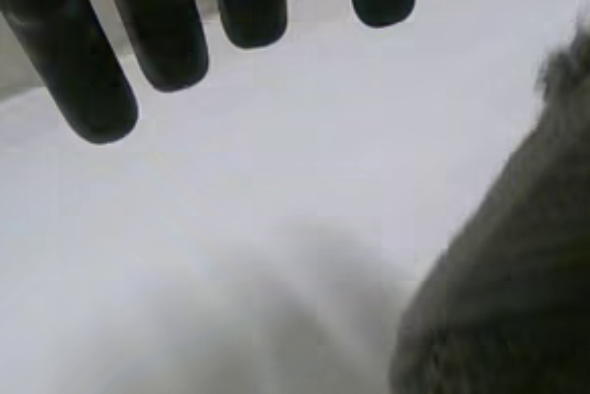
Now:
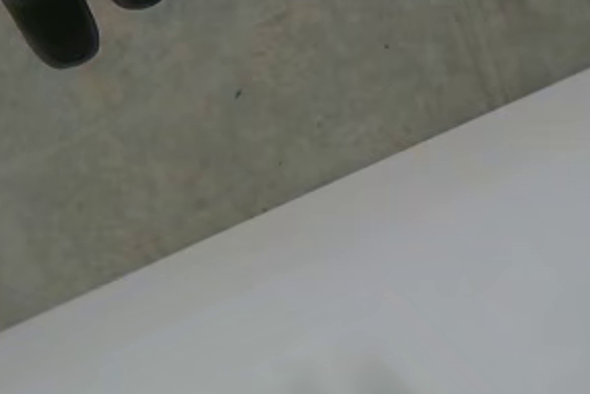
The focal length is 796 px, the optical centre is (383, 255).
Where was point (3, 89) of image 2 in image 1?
out of view
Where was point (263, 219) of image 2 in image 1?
out of view
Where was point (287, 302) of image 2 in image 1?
out of view
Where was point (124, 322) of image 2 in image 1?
out of view
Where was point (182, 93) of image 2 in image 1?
out of view
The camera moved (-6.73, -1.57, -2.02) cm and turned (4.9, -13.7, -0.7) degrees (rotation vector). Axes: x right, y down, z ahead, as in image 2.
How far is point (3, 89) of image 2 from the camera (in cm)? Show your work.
Same point in image 1: out of view, so can't triangulate
Depth by eye ≈ 61.1 cm
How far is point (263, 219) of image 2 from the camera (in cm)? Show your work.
Same point in image 1: out of view, so can't triangulate
Depth by eye ≈ 67.2 cm
